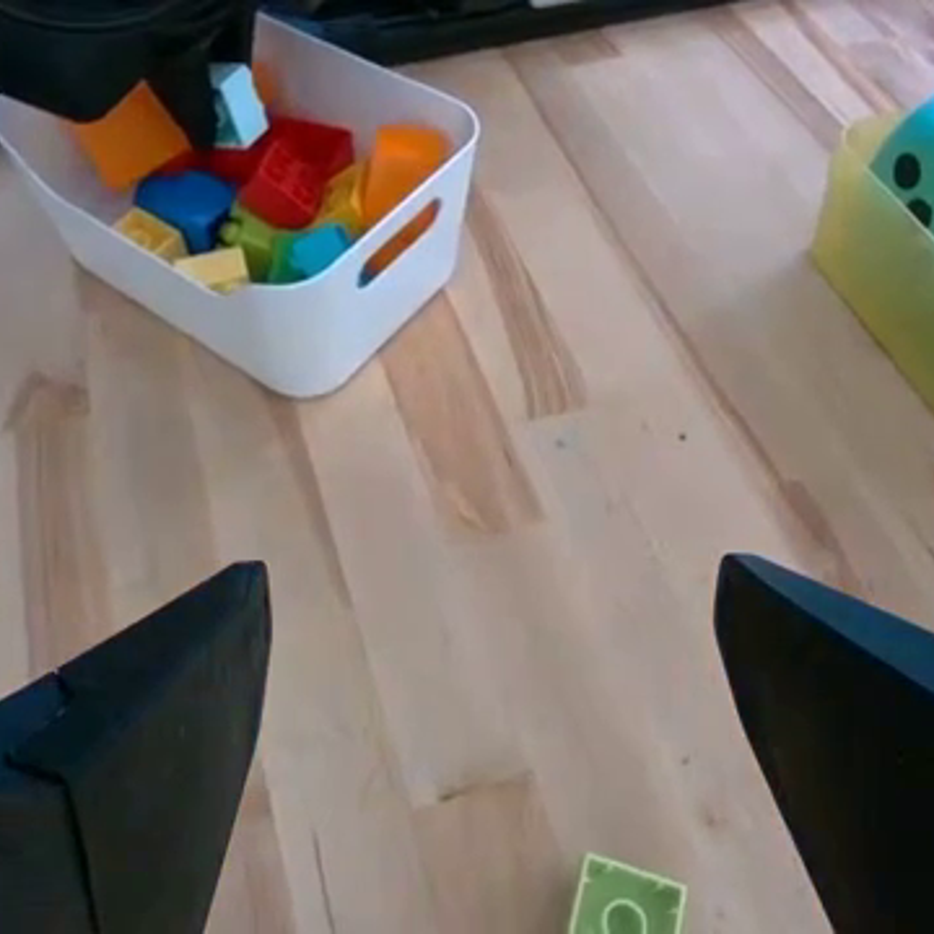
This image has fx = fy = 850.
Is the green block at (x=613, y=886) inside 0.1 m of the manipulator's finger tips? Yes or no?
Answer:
No.
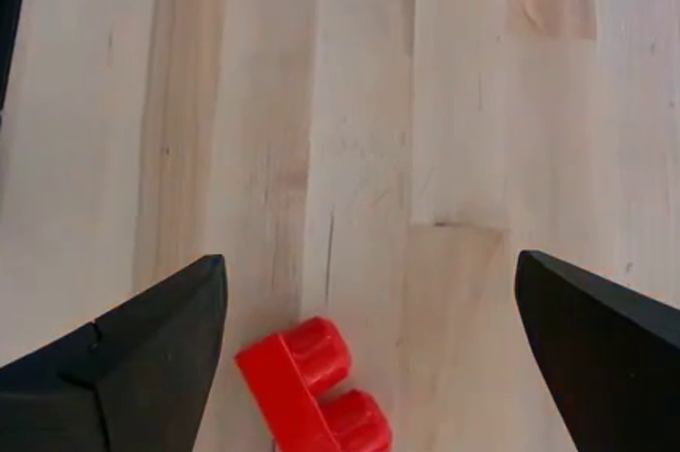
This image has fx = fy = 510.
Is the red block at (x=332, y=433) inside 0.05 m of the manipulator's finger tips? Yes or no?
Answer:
No.
